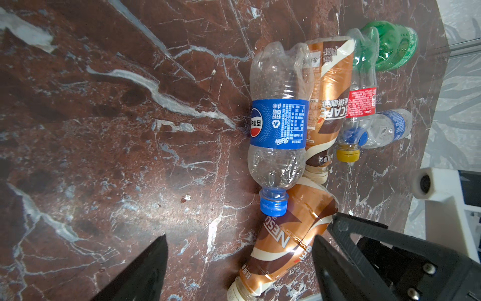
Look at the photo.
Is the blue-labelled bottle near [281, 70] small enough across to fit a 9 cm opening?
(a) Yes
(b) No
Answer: a
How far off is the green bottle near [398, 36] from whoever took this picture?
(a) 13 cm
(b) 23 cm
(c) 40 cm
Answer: b
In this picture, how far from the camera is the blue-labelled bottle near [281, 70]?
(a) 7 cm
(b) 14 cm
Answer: b
